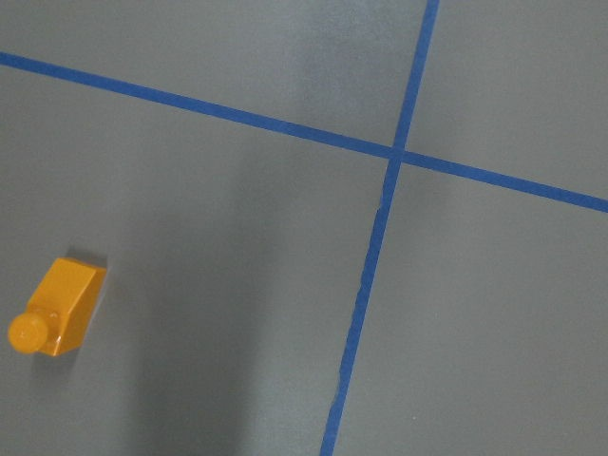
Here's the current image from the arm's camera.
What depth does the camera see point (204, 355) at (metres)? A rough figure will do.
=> 0.34 m
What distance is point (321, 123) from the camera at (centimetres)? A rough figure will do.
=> 35 cm
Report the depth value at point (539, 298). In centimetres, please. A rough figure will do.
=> 35 cm
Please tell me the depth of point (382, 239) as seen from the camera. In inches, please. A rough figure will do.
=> 14 in
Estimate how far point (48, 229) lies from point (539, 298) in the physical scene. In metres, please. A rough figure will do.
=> 0.39 m
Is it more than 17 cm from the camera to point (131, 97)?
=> yes
